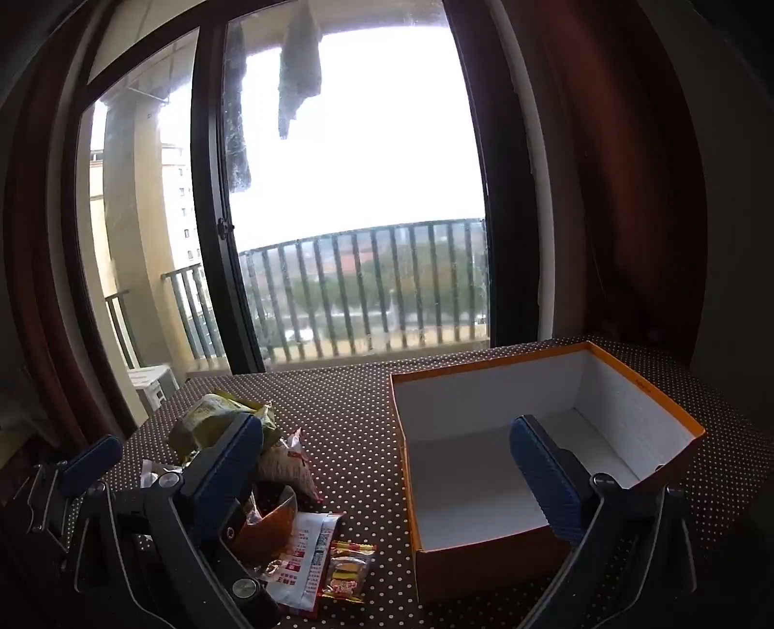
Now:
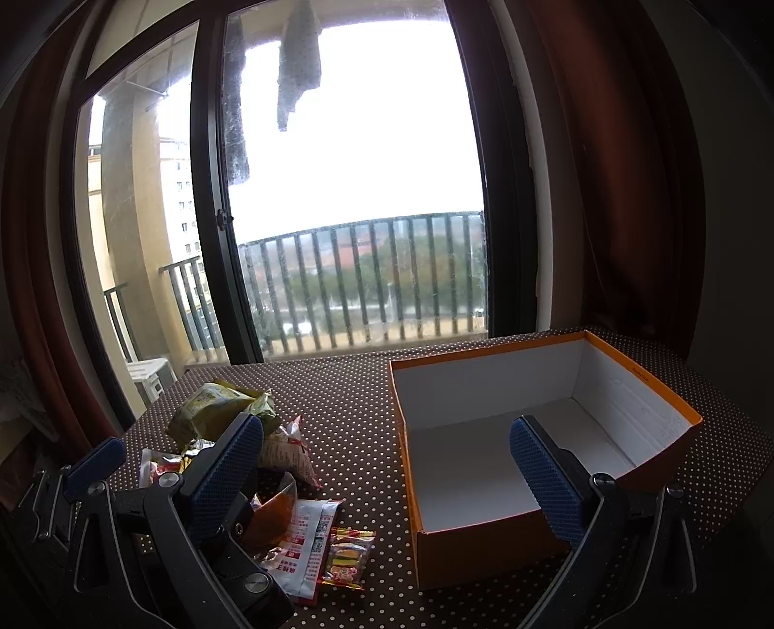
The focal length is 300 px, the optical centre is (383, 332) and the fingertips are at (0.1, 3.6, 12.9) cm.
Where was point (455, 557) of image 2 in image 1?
[455, 572]
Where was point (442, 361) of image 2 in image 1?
[443, 374]
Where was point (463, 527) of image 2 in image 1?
[463, 545]
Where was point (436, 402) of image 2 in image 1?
[437, 415]
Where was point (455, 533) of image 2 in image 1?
[455, 551]
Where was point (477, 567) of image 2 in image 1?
[478, 582]
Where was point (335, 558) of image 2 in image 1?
[335, 571]
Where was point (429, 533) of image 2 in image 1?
[429, 551]
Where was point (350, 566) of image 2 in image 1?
[350, 579]
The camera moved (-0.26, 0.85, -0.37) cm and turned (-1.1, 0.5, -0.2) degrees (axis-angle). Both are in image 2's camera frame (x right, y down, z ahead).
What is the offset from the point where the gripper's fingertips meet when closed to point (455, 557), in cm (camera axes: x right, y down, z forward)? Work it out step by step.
Same point in image 1: (455, 572)
Lens distortion: too large to triangulate
Estimated depth ~ 15.2 cm
Right of the camera ~ 4.7 cm
Down from the camera ~ 14.8 cm
From the fingertips = (right, down, depth) - fingertips = (4.7, 14.8, 15.2) - (0.1, 3.6, 12.9) = (4.6, 11.2, 2.3) cm
Between the fingers? no
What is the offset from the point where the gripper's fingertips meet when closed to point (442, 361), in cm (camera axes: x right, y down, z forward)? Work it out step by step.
Same point in image 1: (443, 374)
Lens distortion: small
Without the rotation = (443, 374) rotated by (1.1, -0.5, 0.2) degrees = (440, 368)
Shift in y = 368 - 361 = 7 px, too small to triangulate
Estimated depth ~ 35.2 cm
Right of the camera = (x - centre x) * depth / focal length = (442 - 383) * 35.2 / 300 = 6.9 cm
Down from the camera = (y - centre y) * depth / focal length = (361 - 332) * 35.2 / 300 = 3.4 cm
From the fingertips = (right, down, depth) - fingertips = (6.9, 3.4, 35.2) - (0.1, 3.6, 12.9) = (6.8, -0.2, 22.3) cm
Between the fingers? no
